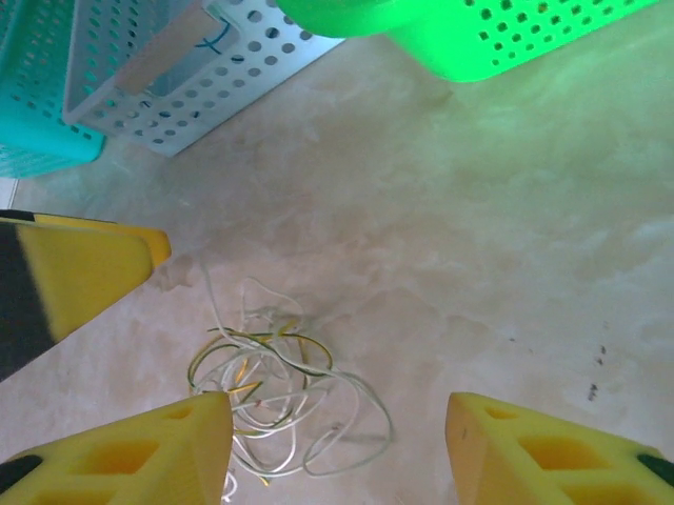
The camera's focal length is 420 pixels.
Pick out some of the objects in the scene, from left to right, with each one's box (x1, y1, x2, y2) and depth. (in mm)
1. teal plastic basket: [0, 0, 104, 178]; 357 mm
2. white plastic basket: [63, 0, 340, 156]; 298 mm
3. green plastic basket: [278, 0, 657, 82]; 165 mm

